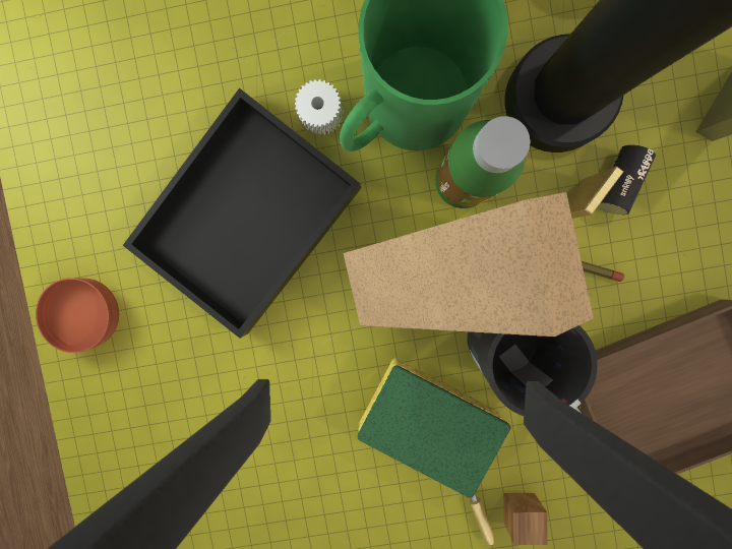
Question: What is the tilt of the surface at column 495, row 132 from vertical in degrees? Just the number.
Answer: 90

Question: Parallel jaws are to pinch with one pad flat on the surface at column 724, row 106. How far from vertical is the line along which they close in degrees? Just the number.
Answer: 90

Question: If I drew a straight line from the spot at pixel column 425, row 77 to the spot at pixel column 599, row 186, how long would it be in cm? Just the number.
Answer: 16.5

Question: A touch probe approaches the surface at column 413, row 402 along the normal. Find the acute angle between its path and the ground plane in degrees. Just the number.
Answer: 90

